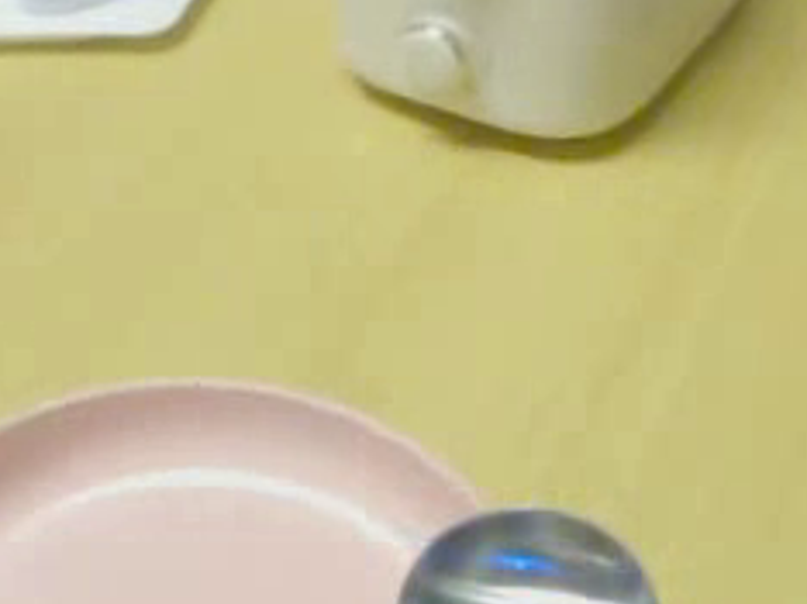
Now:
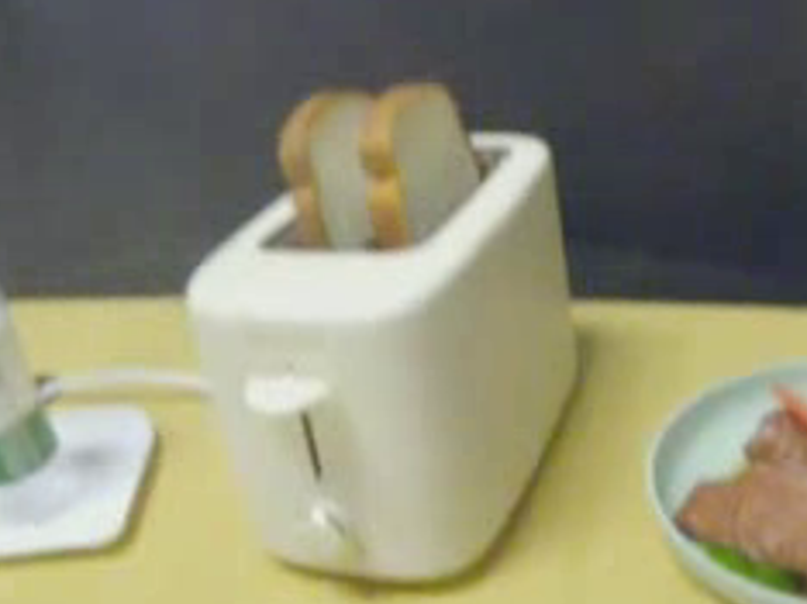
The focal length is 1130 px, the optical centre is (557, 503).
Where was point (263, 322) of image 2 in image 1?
out of view
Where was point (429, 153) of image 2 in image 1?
out of view
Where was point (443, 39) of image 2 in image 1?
out of view
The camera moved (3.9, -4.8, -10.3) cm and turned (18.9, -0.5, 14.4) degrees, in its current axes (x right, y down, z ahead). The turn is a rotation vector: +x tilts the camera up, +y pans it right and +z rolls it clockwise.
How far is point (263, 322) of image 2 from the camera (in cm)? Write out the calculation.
Same point in image 1: out of view, so can't triangulate
Depth by eye ≈ 45.3 cm
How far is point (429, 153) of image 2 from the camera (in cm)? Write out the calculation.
Same point in image 1: out of view, so can't triangulate
Depth by eye ≈ 51.3 cm
